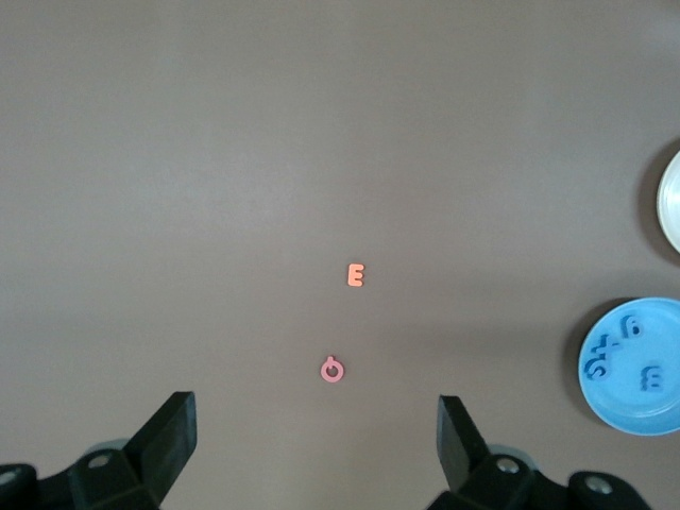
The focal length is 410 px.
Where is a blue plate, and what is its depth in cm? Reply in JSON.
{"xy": [638, 417], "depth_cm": 59.5}
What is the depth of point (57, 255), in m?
0.619
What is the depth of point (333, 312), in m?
0.610
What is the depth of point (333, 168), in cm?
59.6
